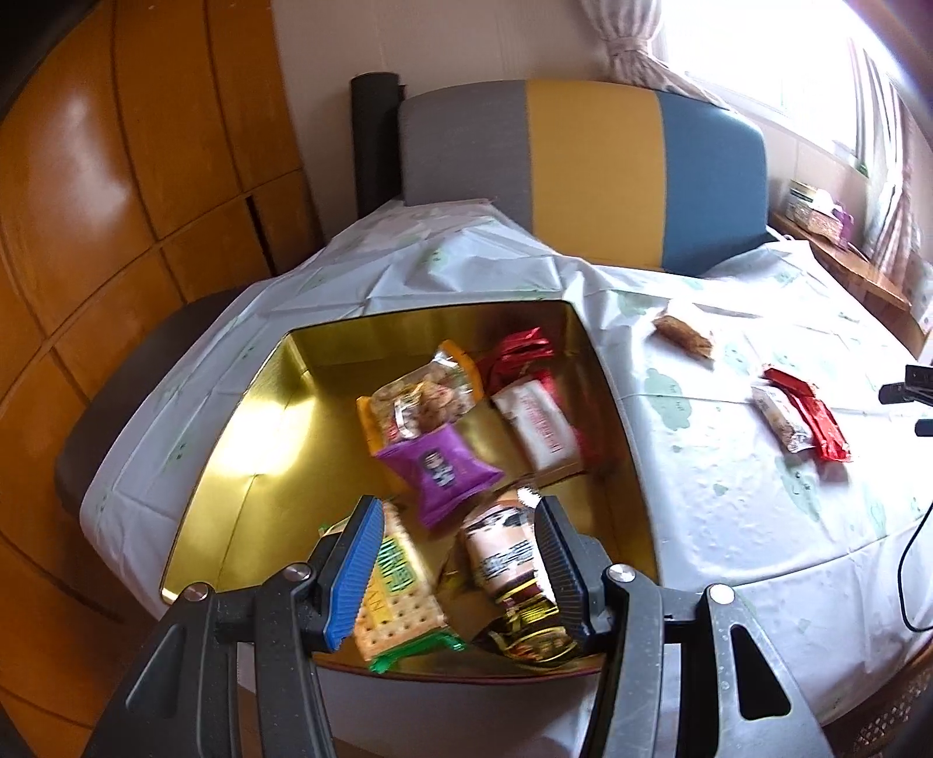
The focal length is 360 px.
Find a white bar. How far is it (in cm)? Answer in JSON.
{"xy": [539, 425], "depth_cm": 23.1}
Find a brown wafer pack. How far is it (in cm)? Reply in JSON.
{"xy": [507, 560], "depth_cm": 15.5}
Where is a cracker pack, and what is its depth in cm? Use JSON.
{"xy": [396, 576], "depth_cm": 17.5}
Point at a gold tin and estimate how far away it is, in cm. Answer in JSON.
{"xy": [245, 431], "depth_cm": 25.8}
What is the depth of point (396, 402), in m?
0.254
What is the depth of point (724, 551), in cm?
17.0
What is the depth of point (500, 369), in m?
0.276
